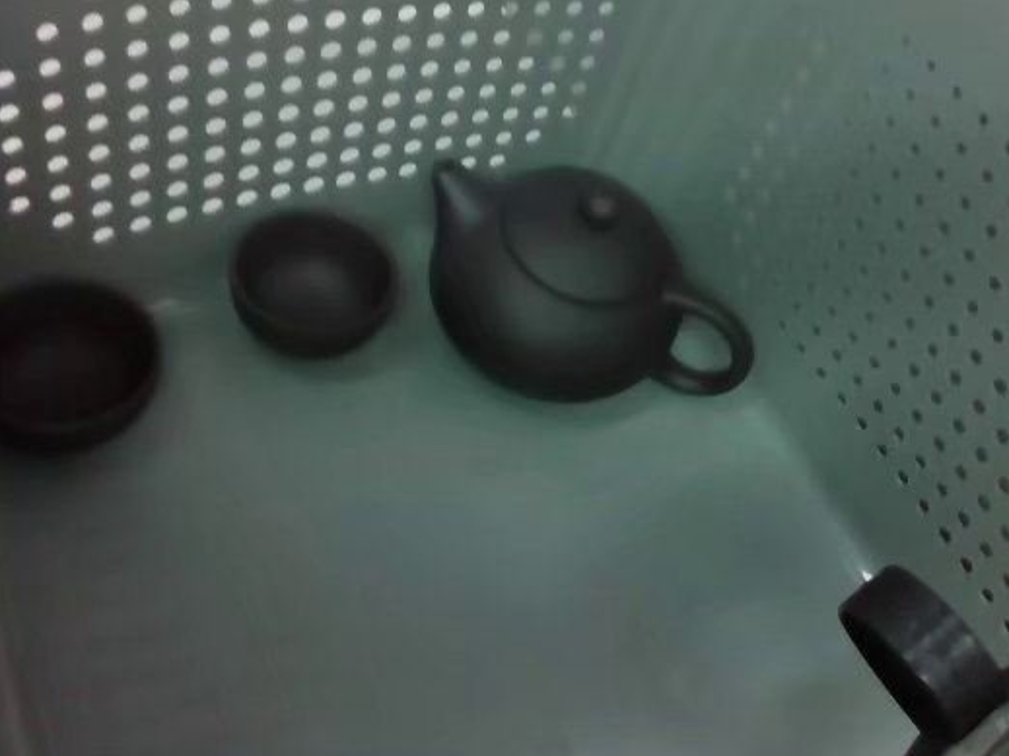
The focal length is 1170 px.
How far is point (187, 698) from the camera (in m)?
0.29
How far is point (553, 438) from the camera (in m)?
0.36
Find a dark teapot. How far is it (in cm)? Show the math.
Location: (560, 290)
Endpoints: (430, 280), (690, 288)
Apparent span = sqrt((690 - 430)**2 + (288 - 280)**2) = 260 px
Actual span ~ 8.2 cm
Distance from the camera = focal length * actual span / apparent span = 1170 * 8.2 / 260 = 36.9 cm
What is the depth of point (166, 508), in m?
0.32
